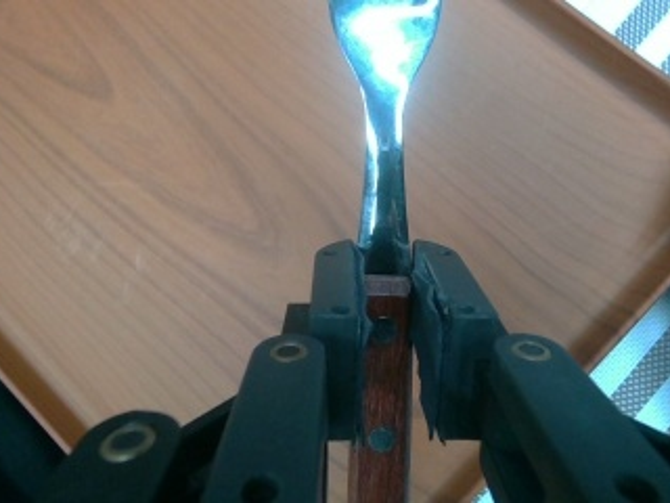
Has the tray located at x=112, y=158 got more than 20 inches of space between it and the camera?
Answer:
No.
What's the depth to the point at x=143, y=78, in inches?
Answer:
Approximately 8.3 inches.
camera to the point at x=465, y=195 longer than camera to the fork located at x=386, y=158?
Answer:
Yes.
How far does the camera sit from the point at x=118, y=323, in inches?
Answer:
Approximately 8.0 inches.
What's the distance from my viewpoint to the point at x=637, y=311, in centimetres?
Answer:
Approximately 16.9 centimetres.
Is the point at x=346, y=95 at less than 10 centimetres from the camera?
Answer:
No.
